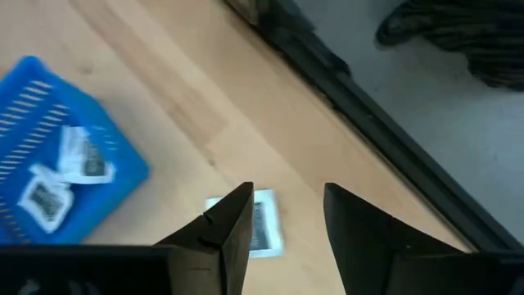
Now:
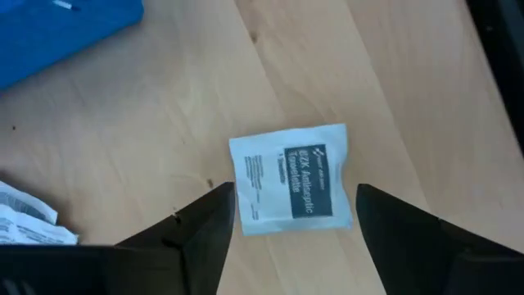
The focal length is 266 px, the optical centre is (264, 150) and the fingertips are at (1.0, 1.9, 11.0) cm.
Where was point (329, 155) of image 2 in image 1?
[264, 209]
